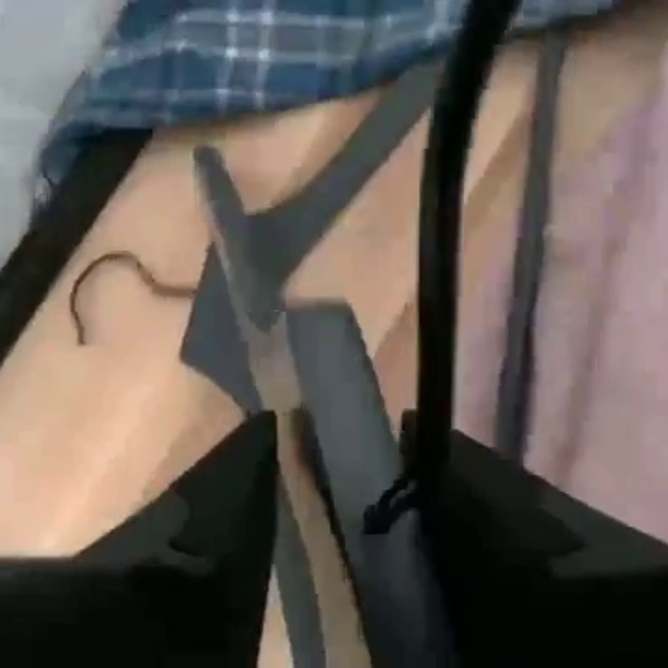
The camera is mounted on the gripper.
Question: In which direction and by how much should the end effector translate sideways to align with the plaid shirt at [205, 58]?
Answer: 5.7 centimeters to the left

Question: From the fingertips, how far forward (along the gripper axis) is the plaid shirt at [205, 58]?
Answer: 25.6 centimeters

